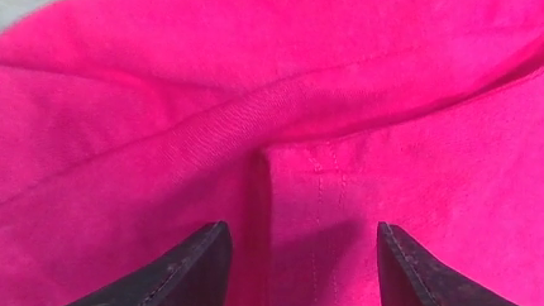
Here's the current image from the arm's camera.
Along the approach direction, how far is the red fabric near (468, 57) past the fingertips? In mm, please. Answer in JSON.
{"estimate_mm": 51}
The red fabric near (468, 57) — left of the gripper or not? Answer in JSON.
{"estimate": false}
